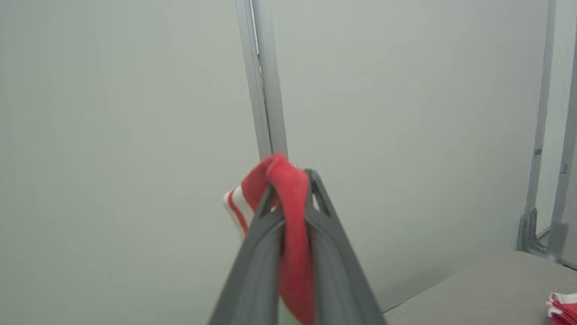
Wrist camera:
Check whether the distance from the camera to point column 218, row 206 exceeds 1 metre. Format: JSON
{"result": false}

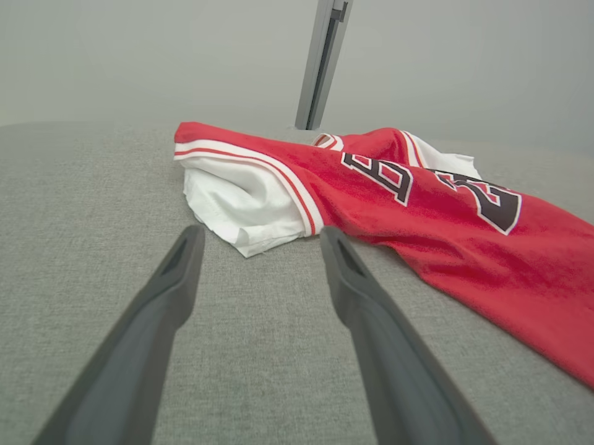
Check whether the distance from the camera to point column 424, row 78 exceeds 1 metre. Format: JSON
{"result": false}

